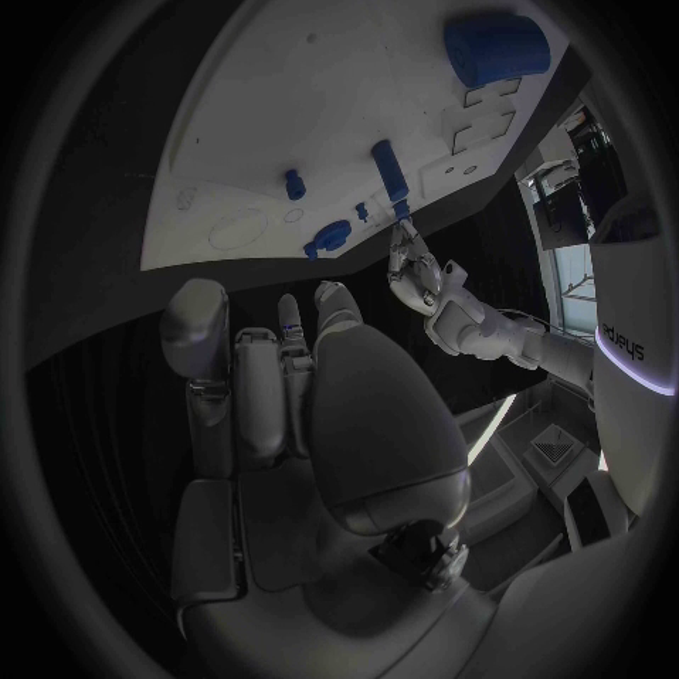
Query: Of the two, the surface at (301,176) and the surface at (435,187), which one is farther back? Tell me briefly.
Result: The surface at (435,187) sits farther back.
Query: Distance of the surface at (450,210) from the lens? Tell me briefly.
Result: I'd estimate 410 millimetres.
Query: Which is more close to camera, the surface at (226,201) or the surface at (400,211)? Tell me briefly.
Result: The closer one is the surface at (226,201).
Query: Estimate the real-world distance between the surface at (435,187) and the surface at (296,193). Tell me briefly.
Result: I get 251 millimetres.
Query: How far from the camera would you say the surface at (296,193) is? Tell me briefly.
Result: Roughly 111 millimetres.
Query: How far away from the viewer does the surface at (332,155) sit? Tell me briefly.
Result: I'd estimate 110 millimetres.
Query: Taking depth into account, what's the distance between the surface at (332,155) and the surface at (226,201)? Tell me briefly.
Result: Around 86 millimetres.
